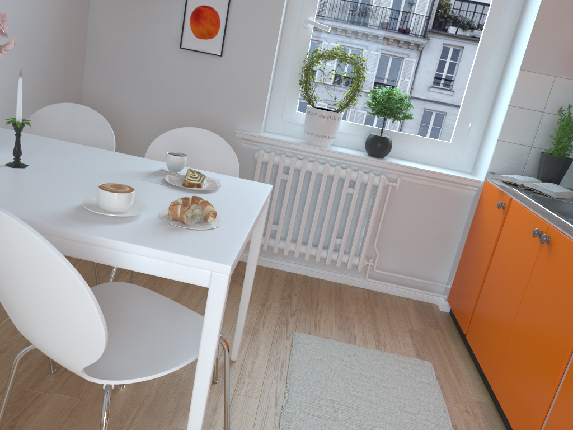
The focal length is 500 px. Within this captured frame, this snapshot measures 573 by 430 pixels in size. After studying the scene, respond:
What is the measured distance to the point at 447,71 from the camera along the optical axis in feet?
9.38

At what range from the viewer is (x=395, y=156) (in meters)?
3.03

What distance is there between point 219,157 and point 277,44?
898 mm

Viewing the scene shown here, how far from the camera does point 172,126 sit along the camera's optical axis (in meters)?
2.96

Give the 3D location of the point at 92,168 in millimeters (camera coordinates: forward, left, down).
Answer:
(1654, 599, -137)

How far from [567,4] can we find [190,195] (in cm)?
219

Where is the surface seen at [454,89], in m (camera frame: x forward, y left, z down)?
(2.88, -1.06, -0.69)

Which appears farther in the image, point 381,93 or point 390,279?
point 390,279

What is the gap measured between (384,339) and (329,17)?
1811mm

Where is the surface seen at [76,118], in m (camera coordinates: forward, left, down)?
(2.27, 0.89, -0.41)

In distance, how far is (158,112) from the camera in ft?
9.66

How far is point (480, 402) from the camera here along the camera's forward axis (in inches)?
84.1

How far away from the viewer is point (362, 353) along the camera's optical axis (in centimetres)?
233

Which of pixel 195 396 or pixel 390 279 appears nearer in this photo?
pixel 195 396

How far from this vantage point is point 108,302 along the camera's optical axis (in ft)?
4.79

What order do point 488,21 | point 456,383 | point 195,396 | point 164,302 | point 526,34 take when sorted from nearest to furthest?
point 195,396, point 164,302, point 456,383, point 526,34, point 488,21

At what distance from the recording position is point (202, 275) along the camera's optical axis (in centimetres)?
113

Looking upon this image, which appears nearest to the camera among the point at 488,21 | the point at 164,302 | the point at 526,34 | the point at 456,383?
the point at 164,302

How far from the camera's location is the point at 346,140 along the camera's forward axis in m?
3.04

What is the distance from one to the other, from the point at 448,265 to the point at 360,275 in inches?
20.8

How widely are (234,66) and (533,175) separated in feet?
5.77

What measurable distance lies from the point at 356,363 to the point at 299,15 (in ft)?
6.39

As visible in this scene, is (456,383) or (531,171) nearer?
(456,383)
